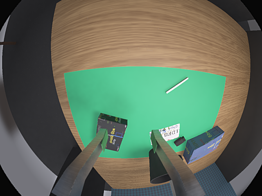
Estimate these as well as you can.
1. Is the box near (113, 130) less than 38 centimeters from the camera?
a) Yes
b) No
a)
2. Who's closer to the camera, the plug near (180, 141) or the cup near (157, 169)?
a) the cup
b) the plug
a)
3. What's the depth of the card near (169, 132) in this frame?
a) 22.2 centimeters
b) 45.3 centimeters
a)
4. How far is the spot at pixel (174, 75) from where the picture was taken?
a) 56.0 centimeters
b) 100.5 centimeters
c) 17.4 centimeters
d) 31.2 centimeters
c)
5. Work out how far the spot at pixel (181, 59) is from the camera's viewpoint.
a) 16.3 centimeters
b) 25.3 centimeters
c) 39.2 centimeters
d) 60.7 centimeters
a)
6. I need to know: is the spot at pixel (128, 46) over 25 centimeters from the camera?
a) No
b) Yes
a)
